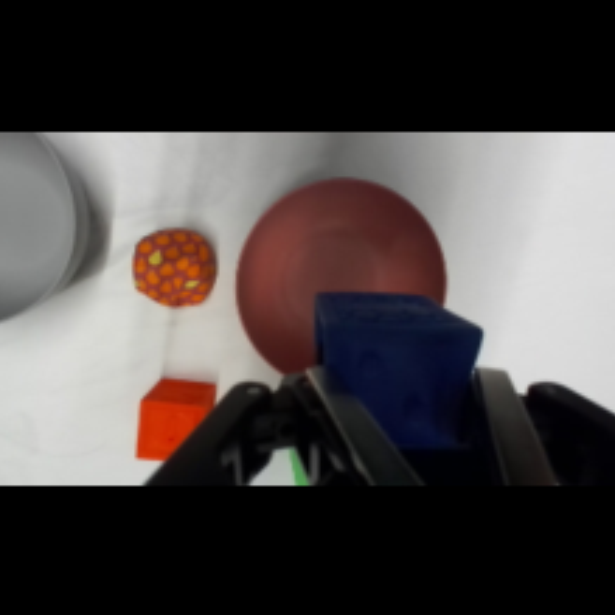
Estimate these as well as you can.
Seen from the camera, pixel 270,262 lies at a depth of 12.2 in.
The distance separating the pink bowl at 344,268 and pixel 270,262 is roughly 2.8 in.
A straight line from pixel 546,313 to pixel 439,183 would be 7.0 in long.
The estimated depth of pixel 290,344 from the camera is 12.4 in.
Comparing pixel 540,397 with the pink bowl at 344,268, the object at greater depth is the pink bowl at 344,268.
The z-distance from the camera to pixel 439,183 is 13.0 in.
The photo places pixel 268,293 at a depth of 12.4 in.
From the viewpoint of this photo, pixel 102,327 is 12.8 in away.
